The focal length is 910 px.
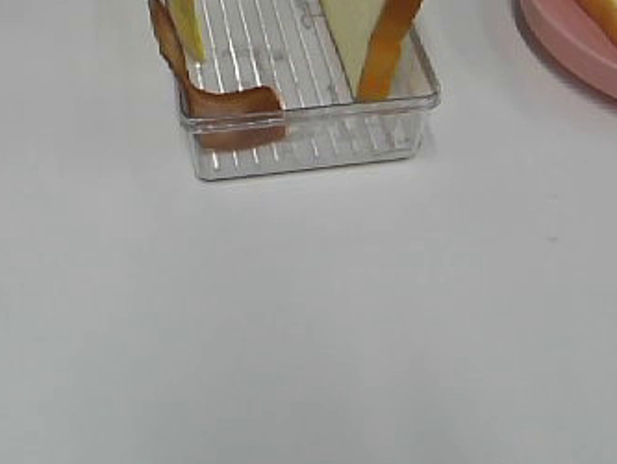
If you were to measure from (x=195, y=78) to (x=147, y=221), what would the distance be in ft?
0.356

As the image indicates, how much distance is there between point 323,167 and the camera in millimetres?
490

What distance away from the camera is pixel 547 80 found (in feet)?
1.790

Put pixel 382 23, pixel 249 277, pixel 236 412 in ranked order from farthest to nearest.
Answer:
pixel 382 23 → pixel 249 277 → pixel 236 412

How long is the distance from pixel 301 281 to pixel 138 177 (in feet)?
0.352

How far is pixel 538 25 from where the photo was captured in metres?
0.554

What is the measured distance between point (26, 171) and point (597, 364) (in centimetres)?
29.9

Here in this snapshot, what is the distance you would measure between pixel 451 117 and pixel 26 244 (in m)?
0.242

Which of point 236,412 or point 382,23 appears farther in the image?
point 382,23

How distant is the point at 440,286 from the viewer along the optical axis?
44.7 centimetres

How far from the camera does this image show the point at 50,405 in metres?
0.396

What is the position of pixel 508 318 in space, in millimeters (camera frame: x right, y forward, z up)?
(95, 437, -41)

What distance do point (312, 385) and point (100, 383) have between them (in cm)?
9.3

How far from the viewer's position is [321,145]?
47.7 centimetres

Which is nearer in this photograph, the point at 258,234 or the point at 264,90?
the point at 258,234

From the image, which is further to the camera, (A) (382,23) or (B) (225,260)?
(A) (382,23)

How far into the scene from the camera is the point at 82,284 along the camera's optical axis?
435mm

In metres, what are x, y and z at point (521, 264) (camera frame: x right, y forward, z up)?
(0.106, 0.458, -0.016)

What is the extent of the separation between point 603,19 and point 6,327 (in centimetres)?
38.7

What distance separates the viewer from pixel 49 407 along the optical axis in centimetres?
39.5

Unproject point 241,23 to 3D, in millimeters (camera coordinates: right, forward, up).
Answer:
(-42, 564, 130)

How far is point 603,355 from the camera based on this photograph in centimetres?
42.8

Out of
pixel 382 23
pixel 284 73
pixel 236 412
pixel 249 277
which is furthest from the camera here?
pixel 284 73
